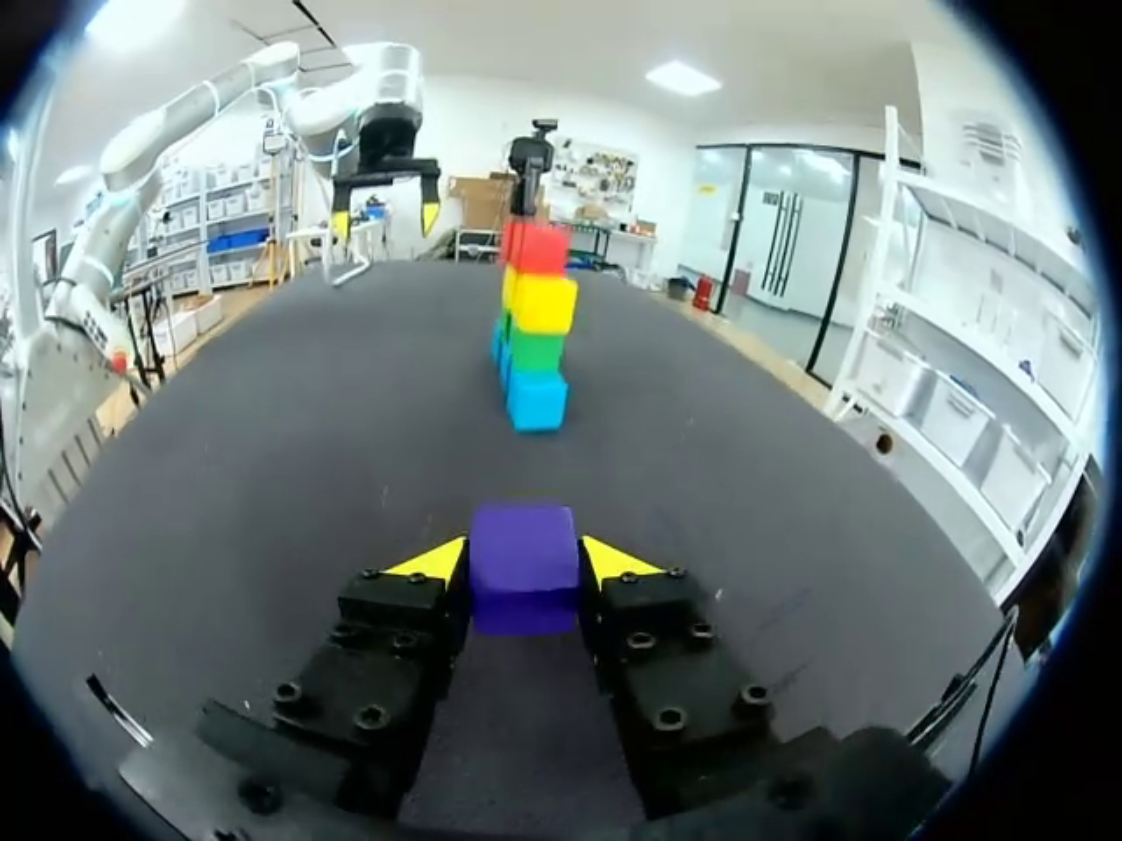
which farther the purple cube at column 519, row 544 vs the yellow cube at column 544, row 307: yellow cube
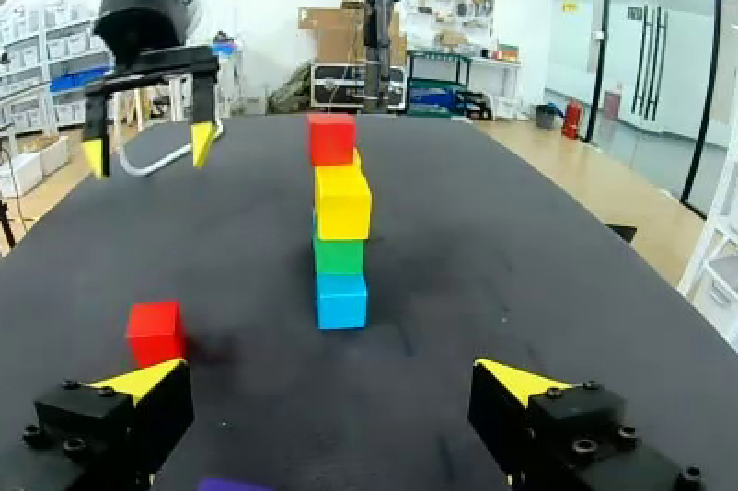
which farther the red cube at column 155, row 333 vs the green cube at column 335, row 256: green cube
